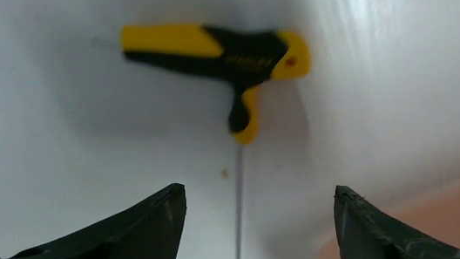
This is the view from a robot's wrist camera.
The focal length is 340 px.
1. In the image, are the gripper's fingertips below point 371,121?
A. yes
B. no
A. yes
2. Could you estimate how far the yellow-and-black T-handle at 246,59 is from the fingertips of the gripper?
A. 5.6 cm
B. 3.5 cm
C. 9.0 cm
A. 5.6 cm
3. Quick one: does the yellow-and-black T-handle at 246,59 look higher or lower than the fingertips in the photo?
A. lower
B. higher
B. higher
